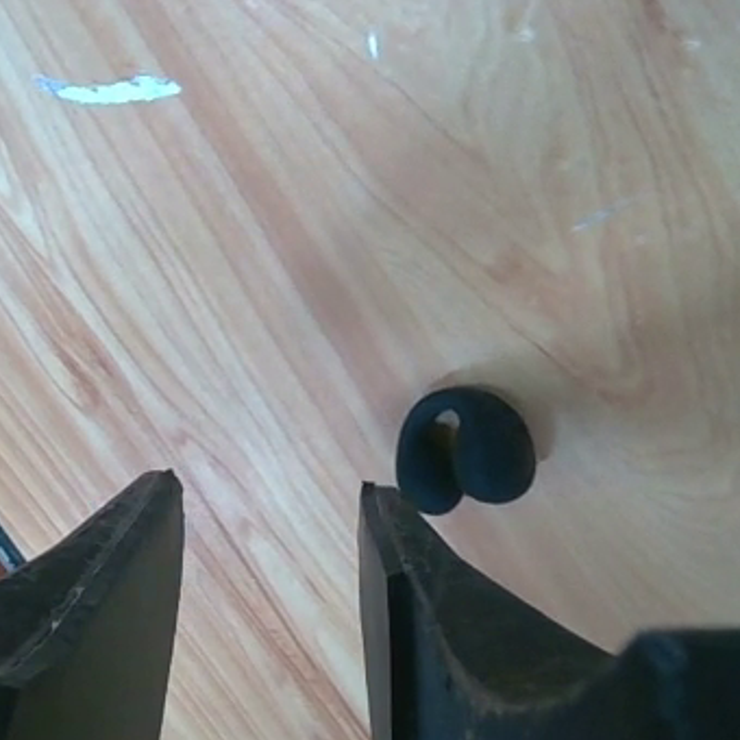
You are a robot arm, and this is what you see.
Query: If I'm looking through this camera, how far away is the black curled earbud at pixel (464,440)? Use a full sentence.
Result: The distance between the lens and the black curled earbud at pixel (464,440) is 0.17 m.
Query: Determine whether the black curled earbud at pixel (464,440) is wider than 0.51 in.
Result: Yes
